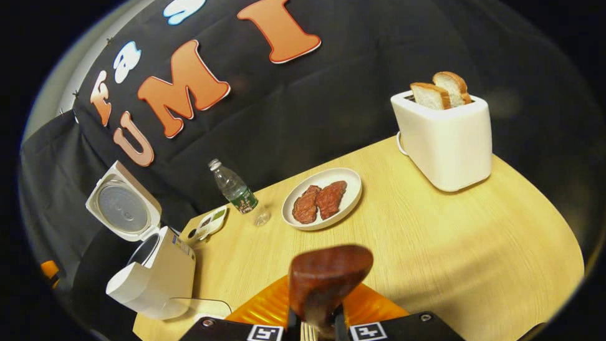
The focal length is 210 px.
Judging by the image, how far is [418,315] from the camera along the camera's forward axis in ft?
0.19

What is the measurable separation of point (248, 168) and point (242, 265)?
40.9 centimetres

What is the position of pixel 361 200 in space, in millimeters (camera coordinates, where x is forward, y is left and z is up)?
(379, -116, -66)

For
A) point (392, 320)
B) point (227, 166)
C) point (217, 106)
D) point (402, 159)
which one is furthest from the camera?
point (227, 166)

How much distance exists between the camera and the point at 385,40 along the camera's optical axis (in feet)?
1.38

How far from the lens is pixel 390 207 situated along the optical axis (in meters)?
0.32

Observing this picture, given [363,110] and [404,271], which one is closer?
[404,271]

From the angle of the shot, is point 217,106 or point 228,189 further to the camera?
point 217,106

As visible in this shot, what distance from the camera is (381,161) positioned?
462mm

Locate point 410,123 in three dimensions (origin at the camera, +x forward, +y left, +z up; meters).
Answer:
(0.299, -0.182, 0.095)

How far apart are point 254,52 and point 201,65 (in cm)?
18.3

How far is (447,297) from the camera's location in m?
0.14

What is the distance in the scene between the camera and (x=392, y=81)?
0.49 metres

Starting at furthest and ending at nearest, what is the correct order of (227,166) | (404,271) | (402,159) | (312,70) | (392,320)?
(227,166) > (312,70) > (402,159) > (404,271) > (392,320)

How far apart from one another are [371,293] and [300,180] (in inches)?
20.17

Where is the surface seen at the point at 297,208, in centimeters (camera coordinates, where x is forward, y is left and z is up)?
(44.3, 1.4, -9.7)

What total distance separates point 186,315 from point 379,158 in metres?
0.63

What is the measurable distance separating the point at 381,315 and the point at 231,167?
0.71 meters

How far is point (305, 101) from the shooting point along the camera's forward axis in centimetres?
55.7

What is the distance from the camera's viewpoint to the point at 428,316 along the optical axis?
0.05 meters

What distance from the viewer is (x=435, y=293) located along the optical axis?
0.490ft

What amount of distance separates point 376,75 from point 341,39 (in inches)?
6.14

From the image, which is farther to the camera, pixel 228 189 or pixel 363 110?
pixel 363 110
